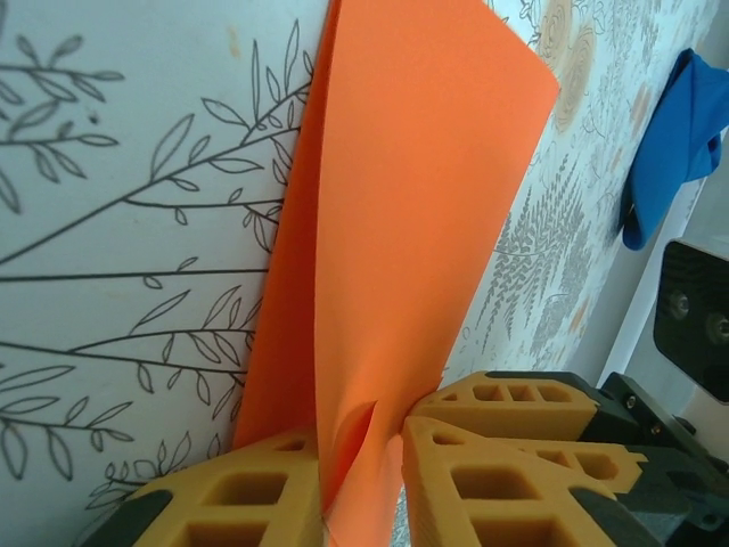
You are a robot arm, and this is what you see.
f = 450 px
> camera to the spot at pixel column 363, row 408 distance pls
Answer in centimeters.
About 10.9 cm from the camera.
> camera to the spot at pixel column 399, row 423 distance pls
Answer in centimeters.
About 14.0 cm from the camera.
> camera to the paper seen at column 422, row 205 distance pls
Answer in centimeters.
About 10.0 cm from the camera.
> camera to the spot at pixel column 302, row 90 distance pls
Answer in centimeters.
About 6.8 cm from the camera.
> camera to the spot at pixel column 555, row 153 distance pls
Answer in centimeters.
About 18.9 cm from the camera.
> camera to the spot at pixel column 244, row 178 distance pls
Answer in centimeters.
About 6.5 cm from the camera.
